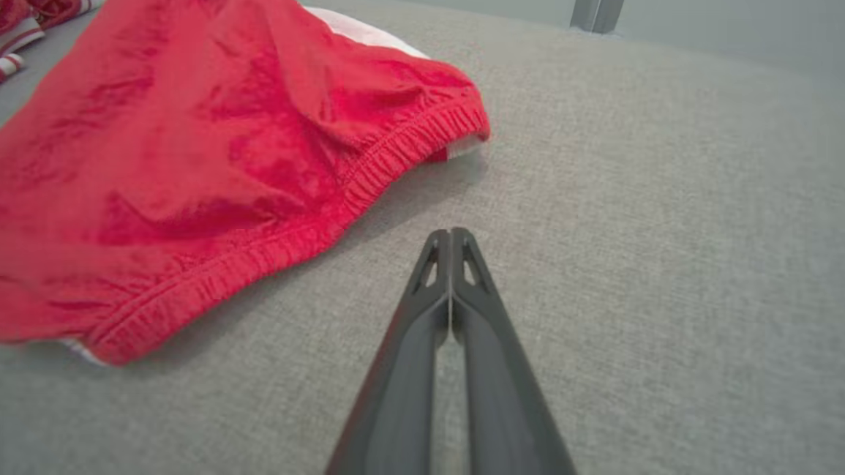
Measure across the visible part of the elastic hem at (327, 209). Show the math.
Actual span ≈ 17.3 cm
Edge pixels: (98, 359), (483, 109)
Span in pixels = √((483 - 98)² + (359 - 109)²) = 459 px
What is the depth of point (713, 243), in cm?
16.1
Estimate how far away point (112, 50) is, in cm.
17.9
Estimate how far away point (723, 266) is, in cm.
15.3
